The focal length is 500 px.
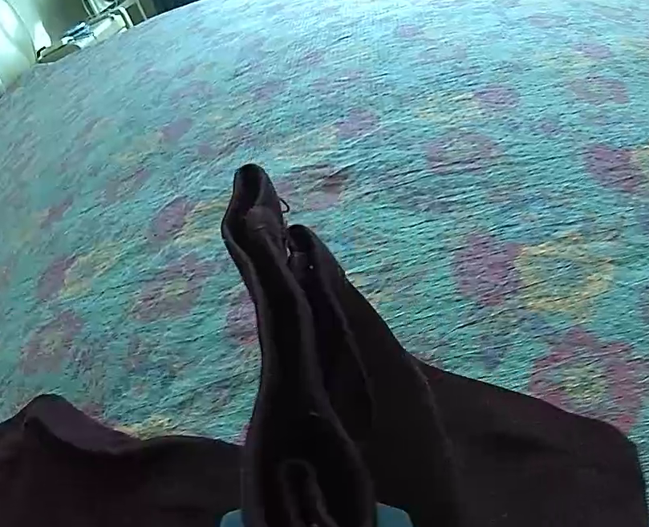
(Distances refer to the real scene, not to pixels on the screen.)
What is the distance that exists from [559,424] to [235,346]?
210mm

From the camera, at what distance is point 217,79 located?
703 mm

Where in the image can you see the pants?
(309, 389)

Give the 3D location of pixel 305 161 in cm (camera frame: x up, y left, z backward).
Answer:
(9.7, 1.8, -46.1)

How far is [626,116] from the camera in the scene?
1.270ft

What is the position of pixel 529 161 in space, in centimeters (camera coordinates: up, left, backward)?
(8.8, -16.5, -37.3)

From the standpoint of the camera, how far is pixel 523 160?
37.7 cm

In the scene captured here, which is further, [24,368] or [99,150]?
[99,150]

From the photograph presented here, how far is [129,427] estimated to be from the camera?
0.303 metres

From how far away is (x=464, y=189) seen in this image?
369mm

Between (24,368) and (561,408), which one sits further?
(24,368)

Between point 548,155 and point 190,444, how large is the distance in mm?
347

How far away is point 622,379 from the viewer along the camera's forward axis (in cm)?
23.1

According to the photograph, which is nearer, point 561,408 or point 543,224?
point 561,408

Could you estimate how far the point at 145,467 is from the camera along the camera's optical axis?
0.260 metres

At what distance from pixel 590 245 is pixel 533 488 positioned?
0.174 m

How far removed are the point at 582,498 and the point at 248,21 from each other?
983mm

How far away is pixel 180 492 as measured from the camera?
24.5 centimetres
